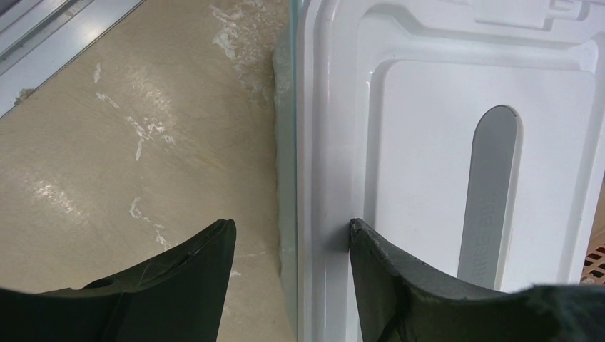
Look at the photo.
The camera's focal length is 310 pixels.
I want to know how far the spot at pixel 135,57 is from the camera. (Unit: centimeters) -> 23.7
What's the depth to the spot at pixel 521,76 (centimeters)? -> 16.0
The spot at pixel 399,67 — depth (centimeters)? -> 13.9
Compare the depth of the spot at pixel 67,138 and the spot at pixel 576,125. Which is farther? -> spot at pixel 67,138
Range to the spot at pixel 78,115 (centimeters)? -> 23.1
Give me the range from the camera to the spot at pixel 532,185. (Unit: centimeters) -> 17.6
